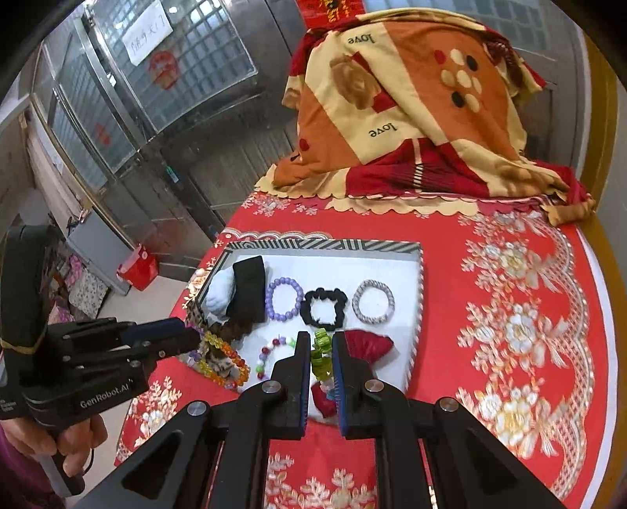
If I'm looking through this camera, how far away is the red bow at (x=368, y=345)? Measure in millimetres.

253 mm.

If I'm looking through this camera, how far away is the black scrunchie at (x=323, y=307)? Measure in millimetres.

320 mm.

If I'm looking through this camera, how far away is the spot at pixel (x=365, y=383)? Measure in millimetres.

77 mm.

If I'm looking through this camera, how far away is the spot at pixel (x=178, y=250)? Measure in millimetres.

1751 mm.

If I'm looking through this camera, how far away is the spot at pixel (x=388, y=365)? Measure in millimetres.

248 mm.

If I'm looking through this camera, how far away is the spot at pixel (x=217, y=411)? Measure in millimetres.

66 mm.

